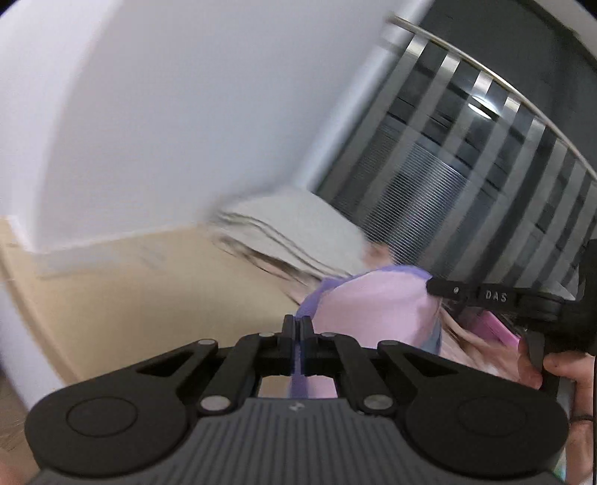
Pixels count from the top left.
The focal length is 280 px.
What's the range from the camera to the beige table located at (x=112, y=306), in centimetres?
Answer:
19.8 centimetres.
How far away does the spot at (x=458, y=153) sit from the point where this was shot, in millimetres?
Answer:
767 millimetres.
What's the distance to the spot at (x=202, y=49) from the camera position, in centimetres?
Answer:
24.1 centimetres.
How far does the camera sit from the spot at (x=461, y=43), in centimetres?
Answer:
63.8 centimetres.
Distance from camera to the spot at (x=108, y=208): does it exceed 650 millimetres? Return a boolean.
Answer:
False
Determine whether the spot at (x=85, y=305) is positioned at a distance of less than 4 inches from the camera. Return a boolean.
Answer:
False
